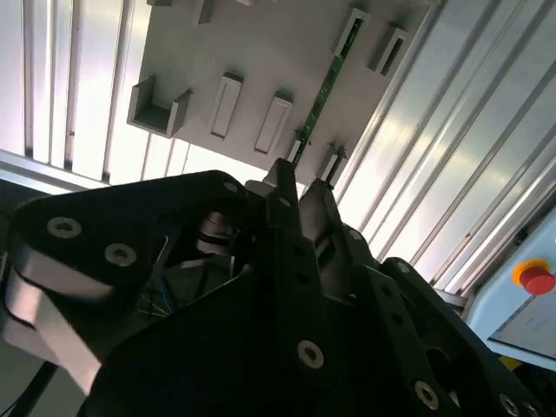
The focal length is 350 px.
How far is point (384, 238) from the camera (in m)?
0.391
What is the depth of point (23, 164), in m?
0.356
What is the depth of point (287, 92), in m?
0.304
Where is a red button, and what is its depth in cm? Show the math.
Pixel: (537, 281)
Edges: (527, 291), (546, 271)
Apparent size = sqrt((546 - 527)^2 + (291 - 271)^2) = 28 px
True size ≈ 2.7 cm
Distance = focal length * true size / apparent size = 350 * 2.7 / 28 = 33.8 cm
